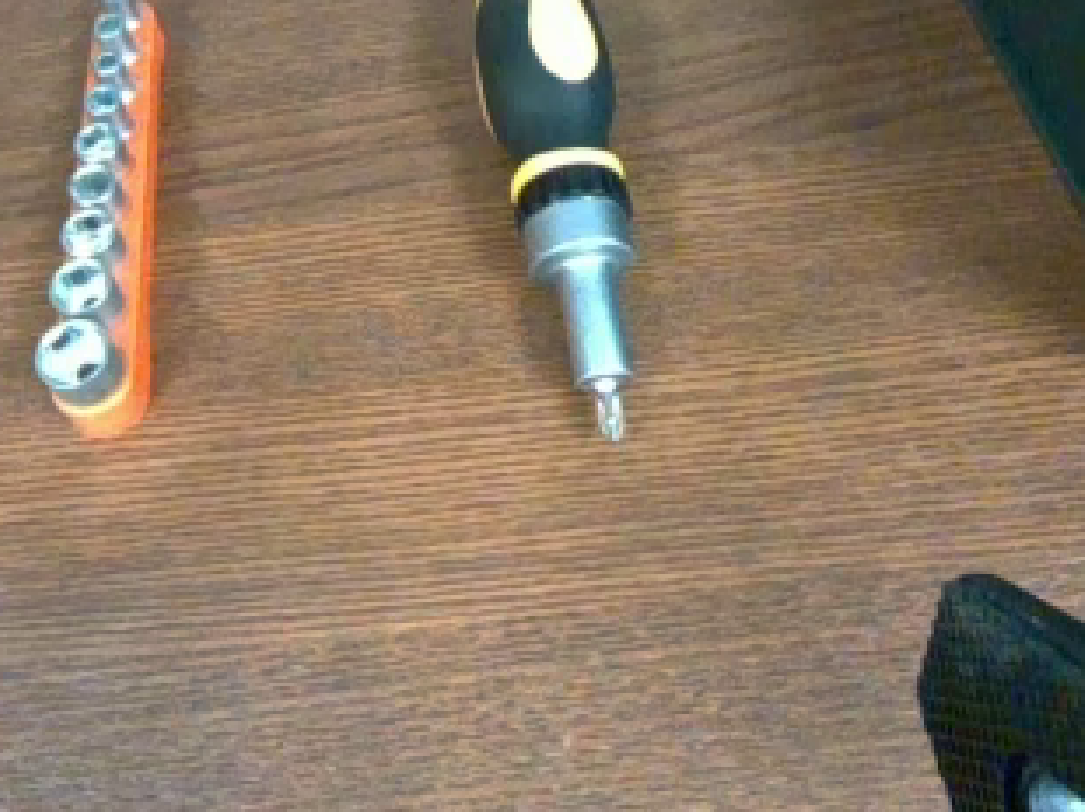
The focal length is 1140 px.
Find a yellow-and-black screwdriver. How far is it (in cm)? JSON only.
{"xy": [540, 43], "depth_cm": 24.8}
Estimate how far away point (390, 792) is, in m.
0.195
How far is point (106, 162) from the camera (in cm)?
25.9
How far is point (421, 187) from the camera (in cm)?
26.7
